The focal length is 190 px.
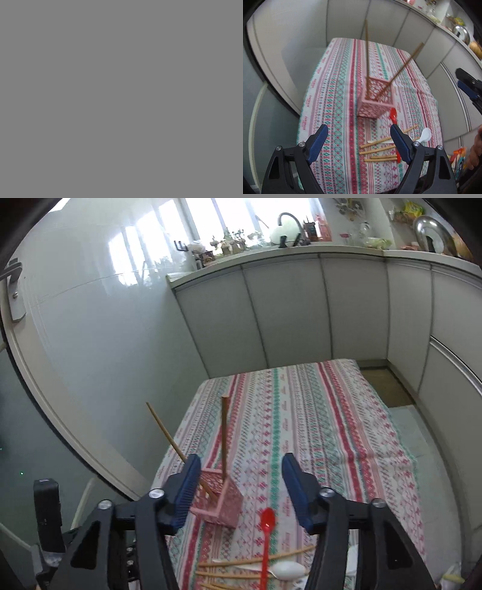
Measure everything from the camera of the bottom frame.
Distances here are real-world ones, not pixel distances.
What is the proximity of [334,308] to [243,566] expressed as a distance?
3.635ft

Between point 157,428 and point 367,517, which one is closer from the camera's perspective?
point 367,517

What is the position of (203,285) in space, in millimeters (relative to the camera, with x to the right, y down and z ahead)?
(-209, -671, 824)

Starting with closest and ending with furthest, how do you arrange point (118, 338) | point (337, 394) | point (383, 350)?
point (337, 394) → point (118, 338) → point (383, 350)

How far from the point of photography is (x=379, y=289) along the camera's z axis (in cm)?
64.3

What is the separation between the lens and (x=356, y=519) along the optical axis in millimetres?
56

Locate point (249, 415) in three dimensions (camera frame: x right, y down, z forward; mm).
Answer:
(22, 15, 521)

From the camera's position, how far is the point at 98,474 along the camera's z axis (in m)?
0.320

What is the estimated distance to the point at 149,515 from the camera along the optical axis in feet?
0.202

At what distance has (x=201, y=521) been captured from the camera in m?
0.319

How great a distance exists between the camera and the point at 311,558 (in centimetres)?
21.7

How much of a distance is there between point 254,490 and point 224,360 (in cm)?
92.9

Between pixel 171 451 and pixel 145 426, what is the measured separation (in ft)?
0.803

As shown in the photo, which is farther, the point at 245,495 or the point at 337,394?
the point at 337,394

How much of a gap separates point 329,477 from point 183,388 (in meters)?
0.816

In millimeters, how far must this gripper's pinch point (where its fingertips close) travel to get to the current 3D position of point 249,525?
239

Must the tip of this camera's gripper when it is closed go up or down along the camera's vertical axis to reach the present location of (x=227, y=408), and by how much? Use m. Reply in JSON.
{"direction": "up", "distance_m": 0.039}

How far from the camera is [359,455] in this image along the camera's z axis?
0.320m

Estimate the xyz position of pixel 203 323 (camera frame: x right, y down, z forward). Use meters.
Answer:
(-0.223, -0.505, 0.983)

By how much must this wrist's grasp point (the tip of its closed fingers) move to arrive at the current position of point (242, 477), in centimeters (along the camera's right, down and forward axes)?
(0.0, 10.6, 24.5)

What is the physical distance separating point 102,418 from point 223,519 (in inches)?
18.84

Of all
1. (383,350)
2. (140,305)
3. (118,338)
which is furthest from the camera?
(383,350)

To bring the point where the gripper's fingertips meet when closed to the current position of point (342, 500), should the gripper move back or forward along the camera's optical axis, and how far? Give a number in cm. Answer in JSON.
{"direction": "back", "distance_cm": 6.4}

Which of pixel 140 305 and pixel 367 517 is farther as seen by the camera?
pixel 140 305

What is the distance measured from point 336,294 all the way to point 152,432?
1.110m

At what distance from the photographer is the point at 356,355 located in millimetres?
958

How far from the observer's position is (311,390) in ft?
1.729
